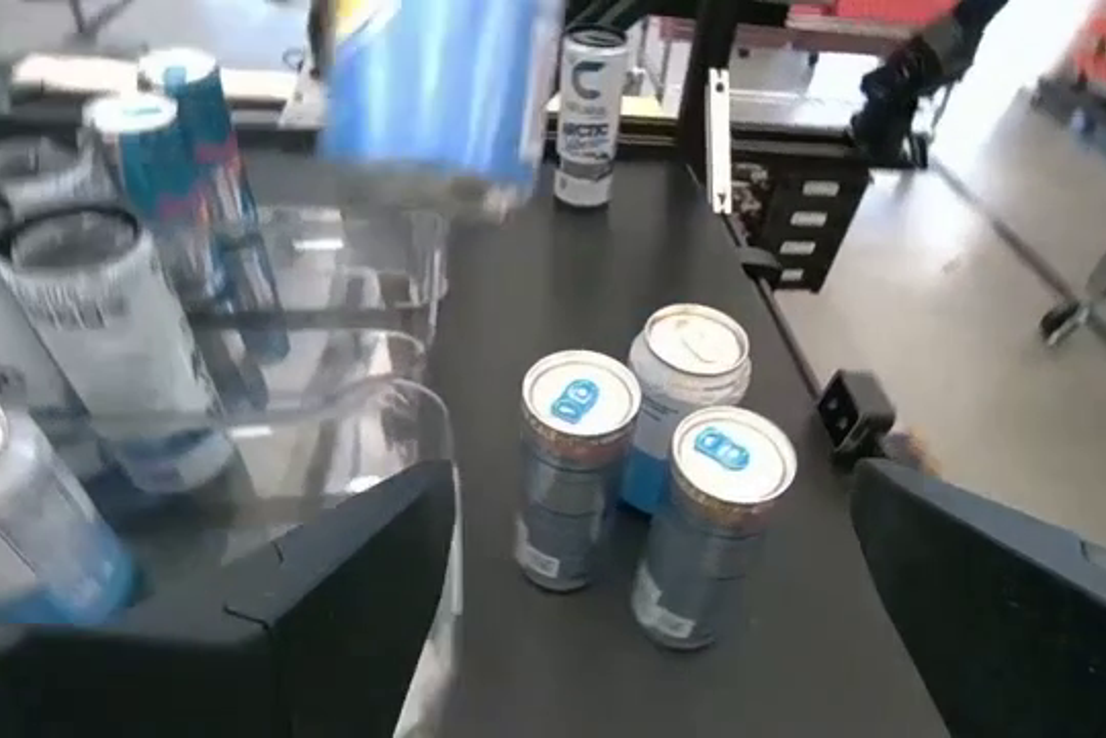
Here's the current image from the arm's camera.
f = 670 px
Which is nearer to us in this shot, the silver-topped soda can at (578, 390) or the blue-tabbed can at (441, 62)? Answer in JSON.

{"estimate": "blue-tabbed can"}

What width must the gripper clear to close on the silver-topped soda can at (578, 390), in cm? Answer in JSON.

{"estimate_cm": 4.5}

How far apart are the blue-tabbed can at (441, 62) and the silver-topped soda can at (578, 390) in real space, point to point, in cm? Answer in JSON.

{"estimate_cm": 19.2}

